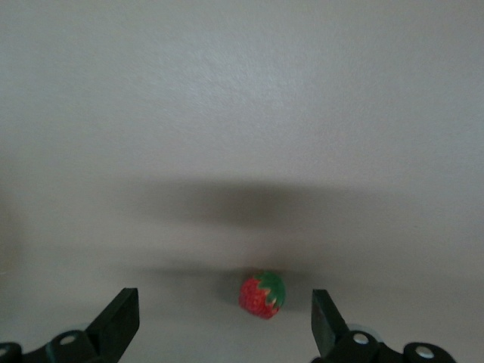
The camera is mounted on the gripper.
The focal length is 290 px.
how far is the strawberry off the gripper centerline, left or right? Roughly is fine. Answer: right 2 centimetres
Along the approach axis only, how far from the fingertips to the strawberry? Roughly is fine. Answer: ~3 centimetres
